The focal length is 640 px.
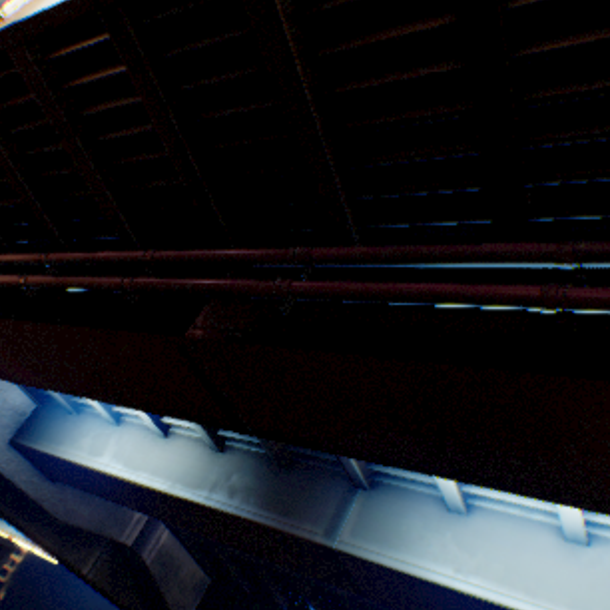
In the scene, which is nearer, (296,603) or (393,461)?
(393,461)

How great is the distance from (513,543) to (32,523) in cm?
1519

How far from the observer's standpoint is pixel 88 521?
62.3 ft

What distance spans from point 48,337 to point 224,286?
3901 mm

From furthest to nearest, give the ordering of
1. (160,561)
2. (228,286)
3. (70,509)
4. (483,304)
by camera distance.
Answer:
(160,561), (70,509), (228,286), (483,304)

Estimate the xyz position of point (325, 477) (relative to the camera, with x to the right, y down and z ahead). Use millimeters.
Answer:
(346, 3336, 12066)

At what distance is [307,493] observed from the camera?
11.9 m

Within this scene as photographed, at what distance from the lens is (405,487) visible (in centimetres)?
1133

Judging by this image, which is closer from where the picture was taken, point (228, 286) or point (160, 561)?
point (228, 286)

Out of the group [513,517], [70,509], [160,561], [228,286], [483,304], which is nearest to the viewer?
[483,304]

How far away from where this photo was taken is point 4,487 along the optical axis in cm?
1803

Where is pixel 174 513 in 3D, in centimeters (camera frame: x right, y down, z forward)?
(-309, 491, 1425)

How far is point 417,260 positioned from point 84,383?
6511 mm

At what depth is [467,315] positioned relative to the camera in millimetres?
6184

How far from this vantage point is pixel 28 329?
981 centimetres

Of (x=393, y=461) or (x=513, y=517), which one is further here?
(x=513, y=517)

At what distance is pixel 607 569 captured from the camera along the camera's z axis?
9281mm

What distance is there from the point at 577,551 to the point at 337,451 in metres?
4.21

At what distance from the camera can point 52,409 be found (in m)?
17.0

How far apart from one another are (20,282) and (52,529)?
12950 mm

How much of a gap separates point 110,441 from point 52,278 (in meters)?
6.93

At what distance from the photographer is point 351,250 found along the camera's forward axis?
6980 millimetres

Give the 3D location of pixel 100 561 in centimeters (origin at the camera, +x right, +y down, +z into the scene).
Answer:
(-732, 917, 2118)
